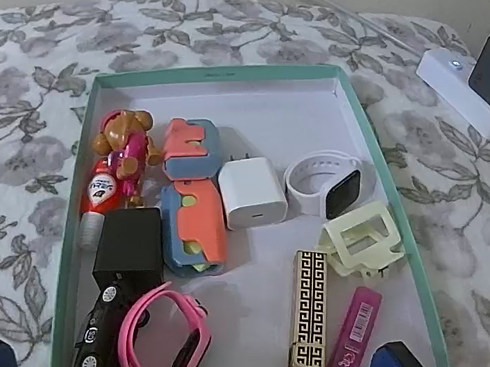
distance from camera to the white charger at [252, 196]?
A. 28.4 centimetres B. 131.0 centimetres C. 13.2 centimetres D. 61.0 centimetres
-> A.
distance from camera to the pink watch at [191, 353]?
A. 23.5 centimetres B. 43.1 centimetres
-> A.
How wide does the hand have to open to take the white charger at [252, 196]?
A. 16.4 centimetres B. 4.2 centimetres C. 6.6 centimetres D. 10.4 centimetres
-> B.
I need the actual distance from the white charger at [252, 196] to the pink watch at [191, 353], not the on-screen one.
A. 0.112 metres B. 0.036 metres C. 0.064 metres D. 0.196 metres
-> A.
